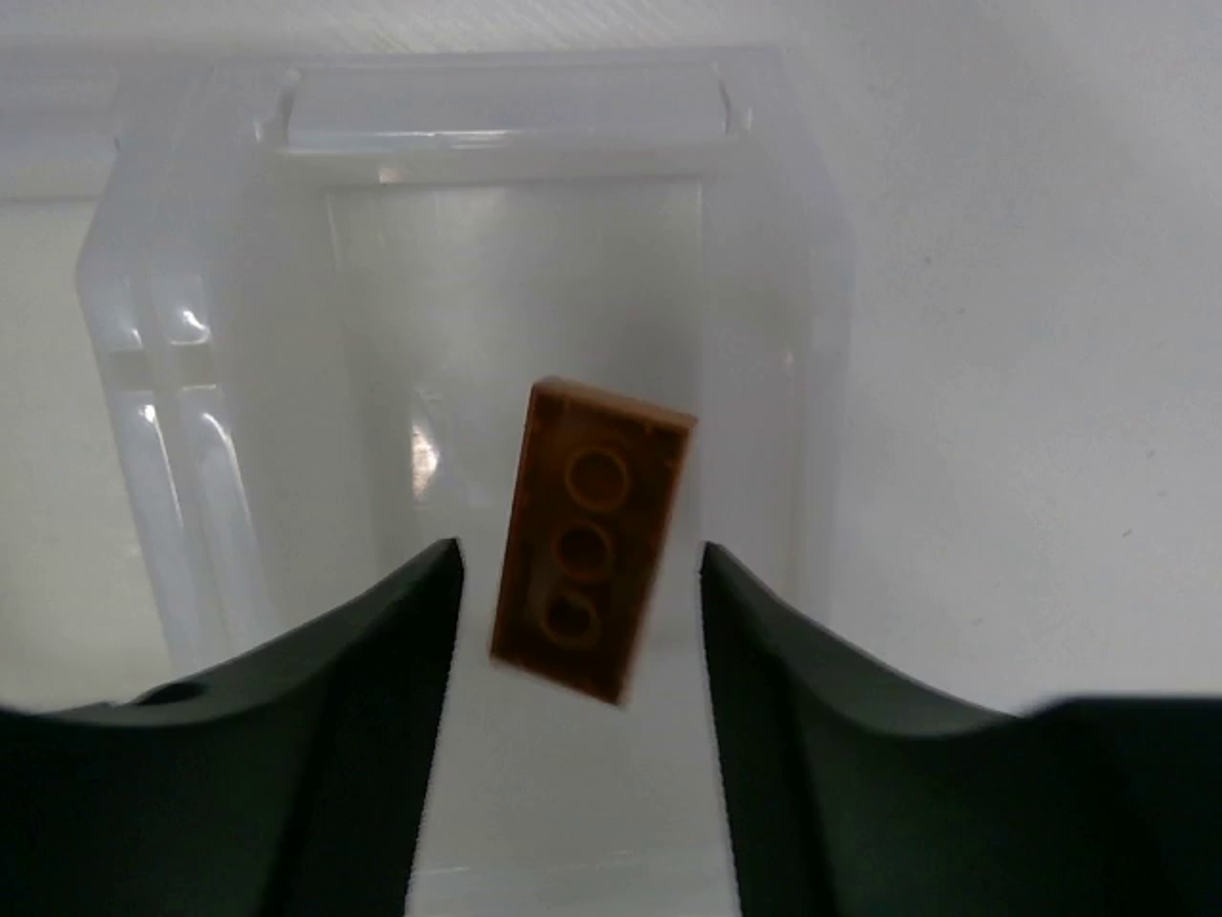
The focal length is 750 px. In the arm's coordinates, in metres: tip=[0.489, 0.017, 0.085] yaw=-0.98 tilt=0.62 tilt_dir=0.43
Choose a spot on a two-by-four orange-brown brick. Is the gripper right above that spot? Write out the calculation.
Two-by-four orange-brown brick: at (600, 467)
Spot straight below the gripper: (576, 542)
Gap right in the image ≈ 0.006 m
Gap up in the image ≈ 0.016 m
Image right, in the arm's axes = (cos(yaw), sin(yaw)) = (cos(-0.98), sin(-0.98)) = (0.557, -0.830)
Image up, in the arm's axes = (-sin(yaw), cos(yaw)) = (0.830, 0.557)
Move = gap right × image right + gap up × image up = 0.006 × (0.557, -0.830) + 0.016 × (0.830, 0.557) = (0.017, 0.004) m
Goal = tip + move = (0.489, 0.017) + (0.017, 0.004) = (0.506, 0.021) m
Distance to move = √(0.017² + 0.004²) = 0.017 m
Lined up (within 0.02 m)? 0.017 < 0.02, so yes
